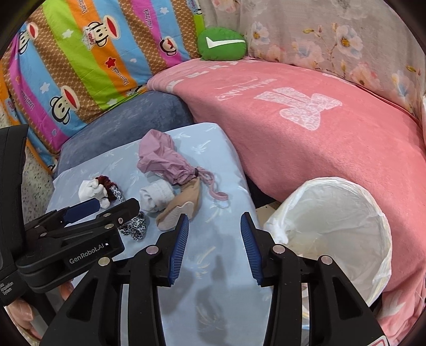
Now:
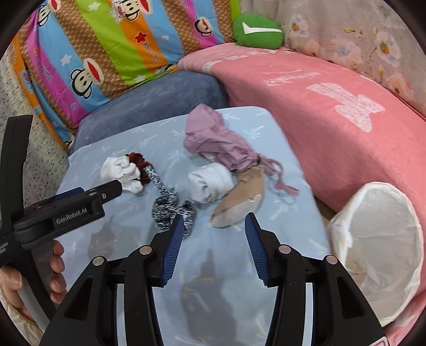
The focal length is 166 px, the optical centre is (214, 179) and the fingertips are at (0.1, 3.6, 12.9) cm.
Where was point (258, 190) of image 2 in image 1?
[188, 198]
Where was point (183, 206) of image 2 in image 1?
[138, 216]
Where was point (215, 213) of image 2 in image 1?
[158, 219]
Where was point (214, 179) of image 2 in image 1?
[157, 192]
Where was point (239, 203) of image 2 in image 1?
[172, 210]
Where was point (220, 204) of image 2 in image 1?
[162, 212]
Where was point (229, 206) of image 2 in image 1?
[166, 213]
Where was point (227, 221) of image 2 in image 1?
[169, 224]
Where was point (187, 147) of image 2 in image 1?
[139, 168]
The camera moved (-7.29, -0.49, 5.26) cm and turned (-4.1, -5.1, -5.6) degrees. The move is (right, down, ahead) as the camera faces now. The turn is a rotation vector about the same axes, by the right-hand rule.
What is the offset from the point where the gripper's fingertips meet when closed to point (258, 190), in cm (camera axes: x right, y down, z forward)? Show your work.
Match in image 1: (188, 198)
Lens distortion: small
Without the rotation = (188, 198) rotated by (4.1, 5.1, 5.6) degrees = (202, 184)
Shift in x = 202 − 258 = -56 px
Pixels from centre = 202 − 214 = -12 px
Depth = (focal length × move right − pixels from centre × move ahead) / shift = (166 × (-7.29) − (-12) × 5.26) / (-56) = (-1210.14 − (-63.12)) / (-56) = -1147.02 / (-56) = 20.5 cm
Right of the camera ≈ 5.7 cm
Down from the camera ≈ 1.4 cm
Offset = (right, down, depth) − fingertips = (5.7, 1.4, 20.5) − (0.1, 3.6, 12.9) = (5.6, -2.2, 7.6) cm
Would the fingertips close on that exact spot? no
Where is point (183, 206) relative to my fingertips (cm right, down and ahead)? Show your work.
Match in image 1: (138, 216)
Lens distortion: too large to triangulate
Estimated depth ≈ 22.8 cm
Right of the camera ≈ -4.4 cm
Down from the camera ≈ 3.9 cm
Offset = (right, down, depth) − fingertips = (-4.4, 3.9, 22.8) − (0.1, 3.6, 12.9) = (-4.5, 0.3, 9.9) cm
Would the fingertips close on that exact spot? no
